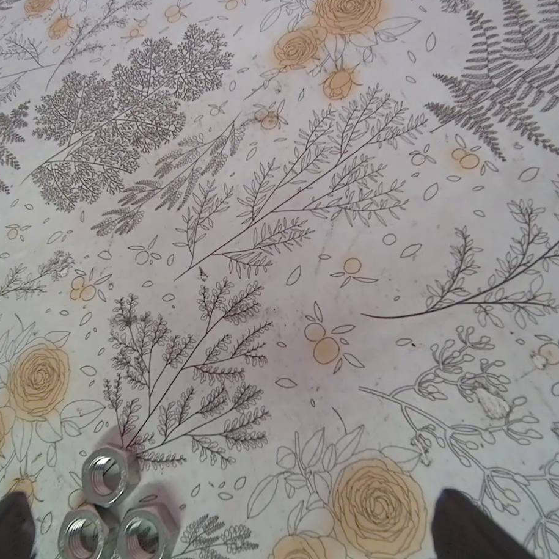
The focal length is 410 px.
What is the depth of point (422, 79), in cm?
23.3
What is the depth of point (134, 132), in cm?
27.0
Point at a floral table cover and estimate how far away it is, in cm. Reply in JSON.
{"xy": [335, 213], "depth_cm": 22.1}
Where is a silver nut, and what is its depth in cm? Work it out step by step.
Position in the image: (112, 476)
Endpoints: (82, 467), (136, 486)
Size in the image = sqrt((136 - 82)**2 + (486 - 467)**2) = 57 px
Actual size ~ 2.7 cm
Depth = focal length * actual size / size in the image = 410 * 2.7 / 57 = 19.4 cm
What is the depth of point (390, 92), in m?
0.235
